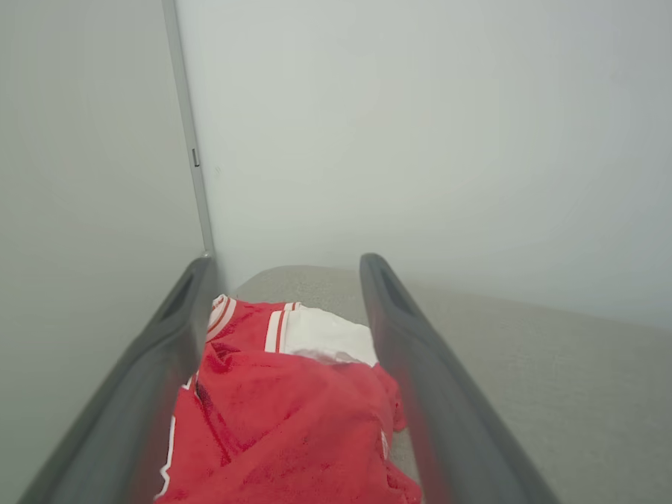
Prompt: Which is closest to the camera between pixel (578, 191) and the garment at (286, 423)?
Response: garment at (286, 423)

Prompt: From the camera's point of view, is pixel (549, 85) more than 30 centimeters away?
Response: Yes.

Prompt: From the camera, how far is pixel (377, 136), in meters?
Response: 0.593

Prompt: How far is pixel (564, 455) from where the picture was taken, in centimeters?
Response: 27.5

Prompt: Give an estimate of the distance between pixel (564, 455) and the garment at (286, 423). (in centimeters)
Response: 20.7

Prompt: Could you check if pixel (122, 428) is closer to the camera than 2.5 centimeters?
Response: No.

